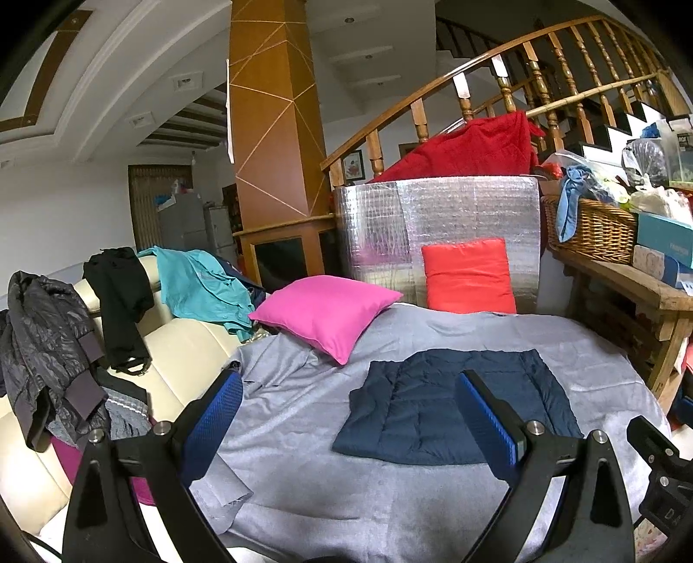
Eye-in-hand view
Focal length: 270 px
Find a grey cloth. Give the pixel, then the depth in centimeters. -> (303, 415), 58.4cm
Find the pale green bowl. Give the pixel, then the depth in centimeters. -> I can't see the pale green bowl here.
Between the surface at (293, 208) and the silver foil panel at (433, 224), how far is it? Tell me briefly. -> Around 64.8cm, point to point.
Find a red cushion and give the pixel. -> (467, 277)
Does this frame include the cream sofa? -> yes
